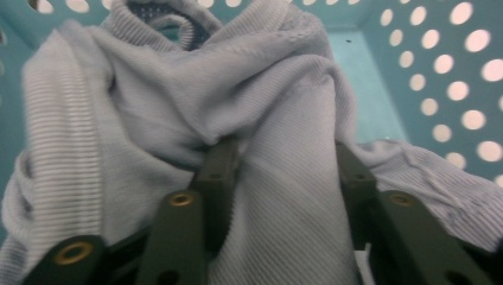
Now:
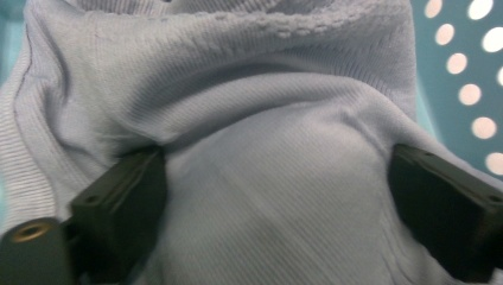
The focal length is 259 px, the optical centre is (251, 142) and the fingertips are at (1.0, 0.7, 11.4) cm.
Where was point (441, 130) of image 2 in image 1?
[399, 111]
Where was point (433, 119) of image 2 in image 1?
[392, 104]
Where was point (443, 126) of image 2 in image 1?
[399, 109]
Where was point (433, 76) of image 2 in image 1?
[389, 70]
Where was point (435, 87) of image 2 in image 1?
[392, 78]
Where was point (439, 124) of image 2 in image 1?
[397, 108]
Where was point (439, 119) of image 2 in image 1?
[396, 104]
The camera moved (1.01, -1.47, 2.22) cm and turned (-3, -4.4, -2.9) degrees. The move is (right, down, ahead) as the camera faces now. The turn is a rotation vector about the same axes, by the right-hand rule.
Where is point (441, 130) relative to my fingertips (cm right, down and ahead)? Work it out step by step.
Match in image 1: (399, 111)
Lens distortion: small
Corrected for the turn = (399, 111) rotated by (3, 4.4, 2.9) degrees = (430, 104)
Disparity in y = 104 − 130 = -26 px
Pixels from centre = 104 − 142 = -38 px
Depth = (focal length × move down − pixels from centre × move ahead) / disparity = (259 × (-1.47) − (-38) × 2.22) / (-26) = (-380.73 − (-84.36)) / (-26) = -296.37 / (-26) = 11.4 cm
Right of the camera ≈ 8.5 cm
Down from the camera ≈ -0.6 cm
Offset = (right, down, depth) − fingertips = (8.5, -0.6, 11.4) − (1.0, 0.7, 11.4) = (7.5, -1.3, 0.0) cm
Would closing now pinch that exact spot? no
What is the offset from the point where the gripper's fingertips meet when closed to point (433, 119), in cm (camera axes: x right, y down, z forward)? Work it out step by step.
Match in image 1: (392, 104)
Lens distortion: small
Corrected for the turn = (392, 104) rotated by (3, 4.4, 2.9) degrees = (423, 96)
Disparity in y = 96 − 119 = -23 px
Pixels from centre = 96 − 142 = -46 px
Depth = (focal length × move down − pixels from centre × move ahead) / disparity = (259 × (-1.47) − (-46) × 2.22) / (-23) = (-380.73 − (-102.12)) / (-23) = -278.61 / (-23) = 12.1 cm
Right of the camera = (x − centre x) × depth / focal length = (433 − 251) × 12.1 / 259 = 8.5 cm
Down from the camera = (y − centre y) × depth / focal length = (119 − 142) × 12.1 / 259 = -1.1 cm
Offset = (right, down, depth) − fingertips = (8.5, -1.1, 12.1) − (1.0, 0.7, 11.4) = (7.5, -1.8, 0.7) cm
Would closing now pinch that exact spot? no
